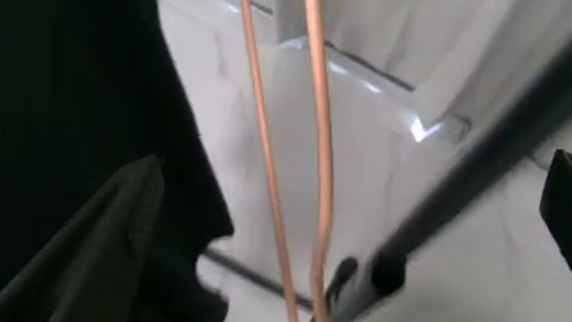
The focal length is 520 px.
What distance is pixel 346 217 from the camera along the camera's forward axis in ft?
3.742

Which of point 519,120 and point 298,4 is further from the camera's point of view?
point 298,4

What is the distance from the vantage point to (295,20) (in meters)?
1.230

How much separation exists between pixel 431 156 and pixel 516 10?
1.389 feet

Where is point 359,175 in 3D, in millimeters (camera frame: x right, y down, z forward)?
(167, 34, 1175)

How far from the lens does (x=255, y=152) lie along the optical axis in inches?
46.62

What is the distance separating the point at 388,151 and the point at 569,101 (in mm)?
1064

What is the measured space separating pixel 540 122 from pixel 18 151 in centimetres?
22.1

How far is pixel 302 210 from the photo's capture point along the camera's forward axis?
1136mm

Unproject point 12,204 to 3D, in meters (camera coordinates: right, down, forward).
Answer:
(-0.126, 0.020, 0.246)

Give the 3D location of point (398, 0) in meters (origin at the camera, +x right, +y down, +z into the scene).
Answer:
(0.230, -0.327, 1.067)

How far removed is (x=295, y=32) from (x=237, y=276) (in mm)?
595

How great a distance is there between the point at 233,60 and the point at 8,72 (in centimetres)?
103.9

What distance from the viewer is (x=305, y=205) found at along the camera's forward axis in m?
1.143

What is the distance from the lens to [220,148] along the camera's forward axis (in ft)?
3.877

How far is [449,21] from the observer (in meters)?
1.025

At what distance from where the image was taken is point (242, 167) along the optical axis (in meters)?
1.165

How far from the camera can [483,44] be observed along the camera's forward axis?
37.40 inches

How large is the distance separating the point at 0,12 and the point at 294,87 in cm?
101.8
